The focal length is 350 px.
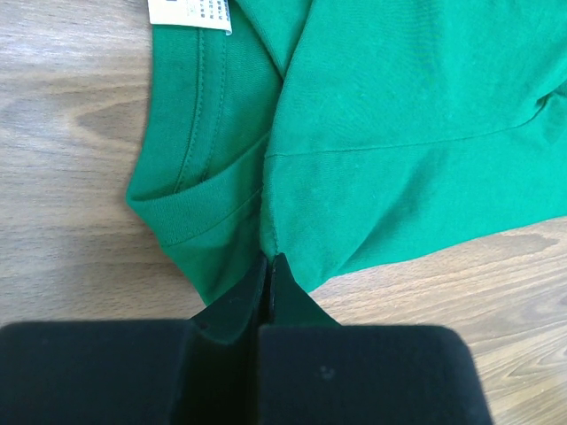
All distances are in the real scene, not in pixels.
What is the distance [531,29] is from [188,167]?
0.706 feet

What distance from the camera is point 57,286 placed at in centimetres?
13.5

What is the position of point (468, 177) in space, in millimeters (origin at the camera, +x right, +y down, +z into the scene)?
(112, -25, 211)

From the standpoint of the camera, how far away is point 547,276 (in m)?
0.300

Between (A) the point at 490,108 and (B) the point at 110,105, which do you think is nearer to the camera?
(B) the point at 110,105

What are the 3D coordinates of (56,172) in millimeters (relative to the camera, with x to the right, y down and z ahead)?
(-84, -17, 125)

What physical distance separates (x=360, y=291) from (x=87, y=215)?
149 millimetres

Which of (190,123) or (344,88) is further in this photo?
(344,88)

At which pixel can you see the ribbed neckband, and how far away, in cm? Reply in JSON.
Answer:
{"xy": [190, 159], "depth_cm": 14.3}

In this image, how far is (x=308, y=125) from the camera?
16.1cm

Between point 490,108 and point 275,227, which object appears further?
point 490,108

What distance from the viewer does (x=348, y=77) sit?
0.537 feet

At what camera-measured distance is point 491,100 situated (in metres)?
0.207

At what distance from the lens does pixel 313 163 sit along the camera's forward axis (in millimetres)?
167

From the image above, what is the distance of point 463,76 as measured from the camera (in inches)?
7.62

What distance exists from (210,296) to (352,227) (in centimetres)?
8.0

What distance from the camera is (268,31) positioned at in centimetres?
14.3

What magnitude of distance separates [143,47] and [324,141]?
3.38 inches
